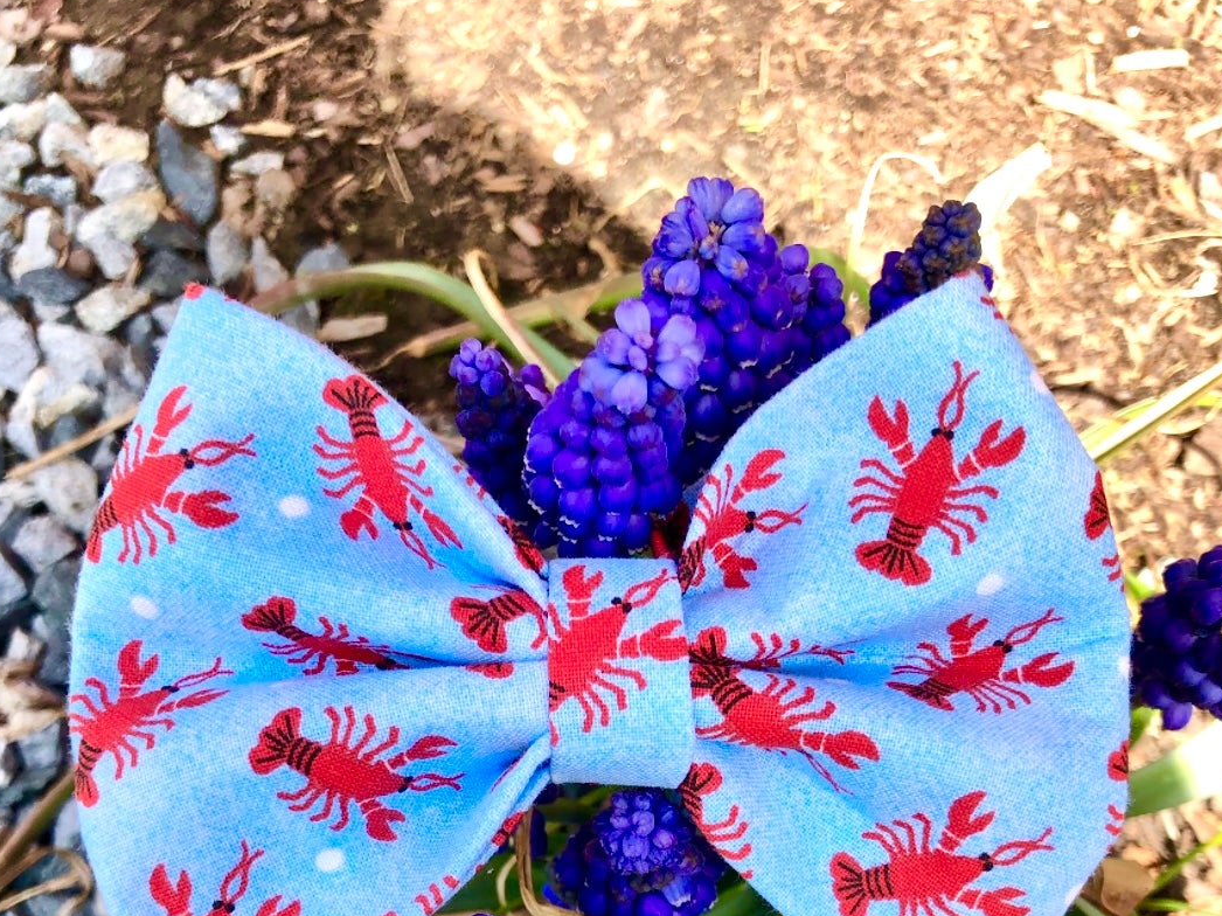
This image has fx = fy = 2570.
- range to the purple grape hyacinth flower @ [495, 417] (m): 0.300
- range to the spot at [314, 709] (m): 0.280
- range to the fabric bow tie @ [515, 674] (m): 0.274
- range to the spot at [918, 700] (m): 0.287
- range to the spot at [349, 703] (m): 0.279
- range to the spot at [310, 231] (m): 0.429
